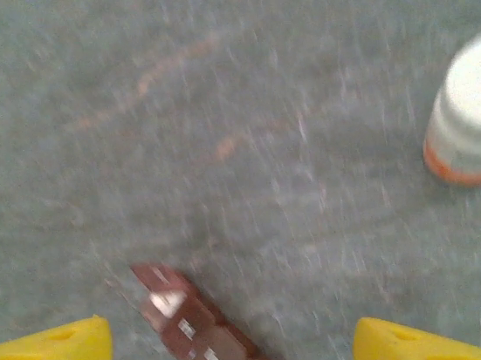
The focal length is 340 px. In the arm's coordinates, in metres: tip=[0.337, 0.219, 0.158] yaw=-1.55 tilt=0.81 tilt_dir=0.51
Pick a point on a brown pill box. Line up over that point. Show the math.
Brown pill box: pixel (223, 348)
Spot straight below the gripper: (328, 308)
Gap right in the image ≈ -0.063 m
Gap up in the image ≈ -0.024 m
Image right, in the arm's axes = (cos(yaw), sin(yaw)) = (cos(-1.55), sin(-1.55)) = (0.021, -1.000)
Image up, in the arm's axes = (-sin(yaw), cos(yaw)) = (1.000, 0.021)
Move = gap right · image right + gap up · image up = -0.063 · (0.021, -1.000) + (-0.024) · (1.000, 0.021) = (-0.025, 0.062) m
Target = tip + move = (0.337, 0.219) + (-0.025, 0.062) = (0.312, 0.281) m
Distance to move = √((-0.025)² + 0.062²) = 0.067 m
Lined up already (within 0.02 m)? 0.067 ≥ 0.02, so no
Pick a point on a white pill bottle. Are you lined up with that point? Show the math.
White pill bottle: pixel (465, 144)
Spot straight below the gripper: (328, 308)
Gap right in the image ≈ 0.074 m
Gap up in the image ≈ 0.071 m
Image right, in the arm's axes = (cos(yaw), sin(yaw)) = (cos(-1.55), sin(-1.55)) = (0.021, -1.000)
Image up, in the arm's axes = (-sin(yaw), cos(yaw)) = (1.000, 0.021)
Move = gap right · image right + gap up · image up = 0.074 · (0.021, -1.000) + 0.071 · (1.000, 0.021) = (0.073, -0.073) m
Target = tip + move = (0.337, 0.219) + (0.073, -0.073) = (0.410, 0.146) m
Distance to move = √(0.073² + (-0.073)²) = 0.103 m
Lined up (within 0.02 m)? 0.103 ≥ 0.02, so no
